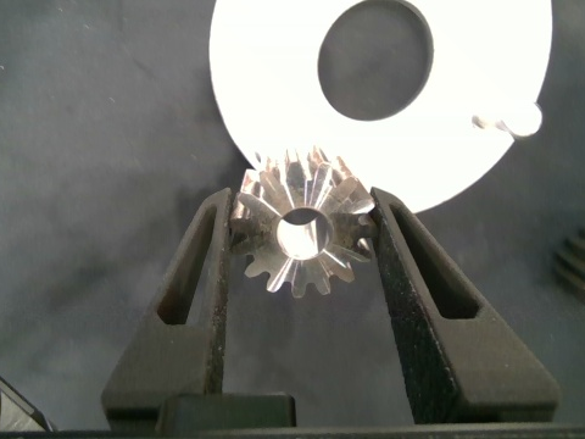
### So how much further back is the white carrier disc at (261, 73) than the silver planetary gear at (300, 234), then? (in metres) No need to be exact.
0.05 meters.

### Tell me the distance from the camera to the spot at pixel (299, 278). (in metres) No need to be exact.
Roughly 0.12 meters.

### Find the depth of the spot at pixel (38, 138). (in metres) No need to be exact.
The spot at pixel (38, 138) sits about 0.18 meters away.

